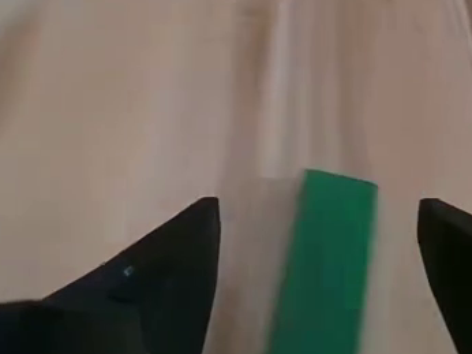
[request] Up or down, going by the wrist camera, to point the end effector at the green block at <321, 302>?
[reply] down
